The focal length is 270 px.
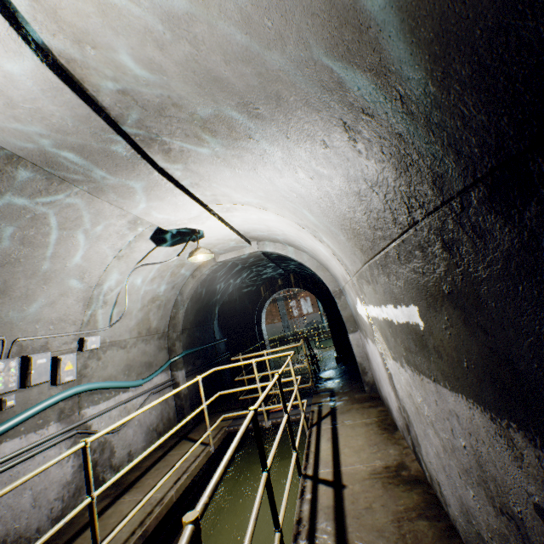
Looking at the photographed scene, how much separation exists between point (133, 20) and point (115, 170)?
61.6 inches

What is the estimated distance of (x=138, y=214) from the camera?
369 cm

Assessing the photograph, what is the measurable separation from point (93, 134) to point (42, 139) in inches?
14.9

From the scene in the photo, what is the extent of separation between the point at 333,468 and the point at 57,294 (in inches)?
172

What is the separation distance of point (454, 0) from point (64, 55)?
2.12 metres

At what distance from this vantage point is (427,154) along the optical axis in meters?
0.97

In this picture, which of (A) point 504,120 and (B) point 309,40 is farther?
(B) point 309,40

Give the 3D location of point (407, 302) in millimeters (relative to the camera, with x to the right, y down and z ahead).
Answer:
(878, 195, 1762)

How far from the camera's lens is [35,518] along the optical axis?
10.9ft

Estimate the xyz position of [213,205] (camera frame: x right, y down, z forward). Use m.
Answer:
(-0.89, -1.02, 4.14)

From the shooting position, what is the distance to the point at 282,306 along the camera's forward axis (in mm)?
27766

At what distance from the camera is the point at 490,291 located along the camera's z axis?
0.98 meters

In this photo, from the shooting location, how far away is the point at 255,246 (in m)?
6.52

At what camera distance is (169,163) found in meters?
2.93

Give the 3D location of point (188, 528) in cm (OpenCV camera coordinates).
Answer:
(-34, 104, 111)

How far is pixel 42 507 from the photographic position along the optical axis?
134 inches

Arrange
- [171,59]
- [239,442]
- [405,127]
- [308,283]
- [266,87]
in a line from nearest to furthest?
[405,127], [266,87], [171,59], [239,442], [308,283]

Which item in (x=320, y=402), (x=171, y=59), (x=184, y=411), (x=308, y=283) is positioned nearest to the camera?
(x=171, y=59)

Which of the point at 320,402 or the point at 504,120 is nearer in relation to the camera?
the point at 504,120

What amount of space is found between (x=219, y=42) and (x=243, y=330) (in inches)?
489

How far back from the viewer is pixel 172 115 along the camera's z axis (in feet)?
7.04

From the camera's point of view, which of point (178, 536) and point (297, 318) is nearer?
point (178, 536)

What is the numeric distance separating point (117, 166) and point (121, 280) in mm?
2737
